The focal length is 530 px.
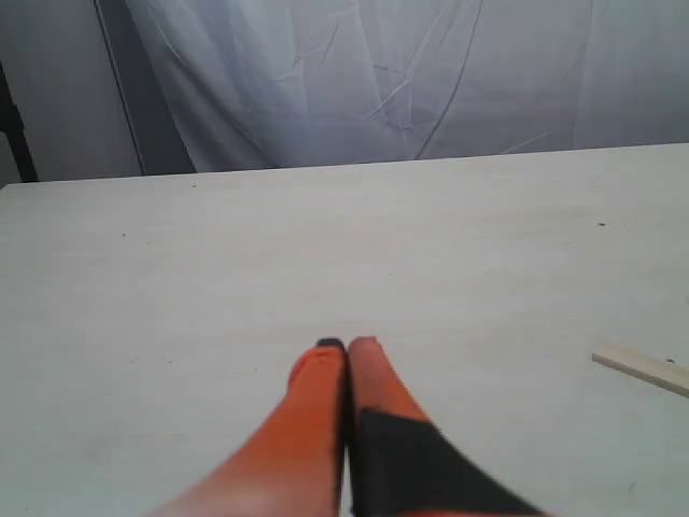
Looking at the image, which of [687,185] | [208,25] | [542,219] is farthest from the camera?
[208,25]

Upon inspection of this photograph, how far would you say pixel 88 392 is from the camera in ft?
1.22

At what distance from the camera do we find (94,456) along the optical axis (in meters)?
0.33

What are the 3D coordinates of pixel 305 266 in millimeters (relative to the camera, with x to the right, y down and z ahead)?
(-35, 30, 491)

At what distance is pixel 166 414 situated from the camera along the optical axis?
13.81 inches

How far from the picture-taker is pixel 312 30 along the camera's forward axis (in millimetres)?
759

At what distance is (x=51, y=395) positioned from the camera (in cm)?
37.1

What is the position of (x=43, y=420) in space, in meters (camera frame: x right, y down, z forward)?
(-0.197, 0.122, 0.352)

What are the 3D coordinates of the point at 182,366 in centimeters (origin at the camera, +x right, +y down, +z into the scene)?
(-11.7, 9.6, 38.8)

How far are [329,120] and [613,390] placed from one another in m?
0.59

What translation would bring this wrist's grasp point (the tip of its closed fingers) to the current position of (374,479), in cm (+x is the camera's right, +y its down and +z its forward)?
(0.2, -0.1, -5.3)

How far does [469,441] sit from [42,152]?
2.993 feet

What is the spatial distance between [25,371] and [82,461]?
0.11m

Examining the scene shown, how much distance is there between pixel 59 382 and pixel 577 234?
46.0 centimetres

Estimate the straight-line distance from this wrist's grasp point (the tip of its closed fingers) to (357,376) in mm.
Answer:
24

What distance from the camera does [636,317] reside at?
40.6 cm

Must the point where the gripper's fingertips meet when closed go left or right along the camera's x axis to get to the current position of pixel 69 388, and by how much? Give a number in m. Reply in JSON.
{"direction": "left", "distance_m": 0.194}

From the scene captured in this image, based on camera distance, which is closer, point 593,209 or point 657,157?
point 593,209

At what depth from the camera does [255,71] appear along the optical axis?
811 mm

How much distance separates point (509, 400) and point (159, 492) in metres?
0.22

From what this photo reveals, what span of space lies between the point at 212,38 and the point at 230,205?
329mm

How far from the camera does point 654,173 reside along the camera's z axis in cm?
61.8

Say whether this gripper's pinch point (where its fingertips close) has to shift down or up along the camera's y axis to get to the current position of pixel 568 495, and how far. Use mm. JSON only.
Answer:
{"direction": "down", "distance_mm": 108}

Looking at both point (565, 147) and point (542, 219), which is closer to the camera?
point (542, 219)

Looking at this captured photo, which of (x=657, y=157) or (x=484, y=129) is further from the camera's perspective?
(x=484, y=129)

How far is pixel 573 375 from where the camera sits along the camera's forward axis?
1.176ft

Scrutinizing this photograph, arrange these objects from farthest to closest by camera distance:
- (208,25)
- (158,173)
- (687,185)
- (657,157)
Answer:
(158,173), (208,25), (657,157), (687,185)
